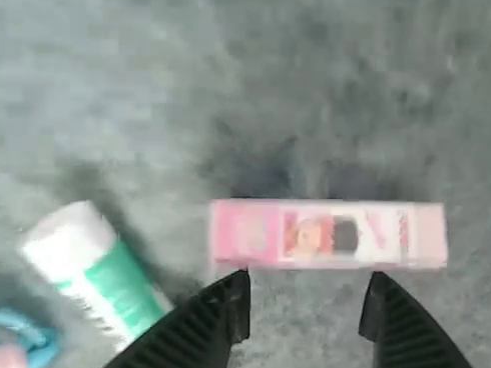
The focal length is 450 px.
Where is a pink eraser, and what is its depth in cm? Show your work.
Location: (280, 234)
Edges: (328, 267), (329, 201)
Size in the image = √((329 − 328)² + (267 − 201)²) = 66 px
True size ≈ 1.7 cm
Distance = focal length × true size / size in the image = 450 × 1.7 / 66 = 11.6 cm
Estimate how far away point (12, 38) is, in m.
0.11
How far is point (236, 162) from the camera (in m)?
0.12
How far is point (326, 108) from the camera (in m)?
0.11
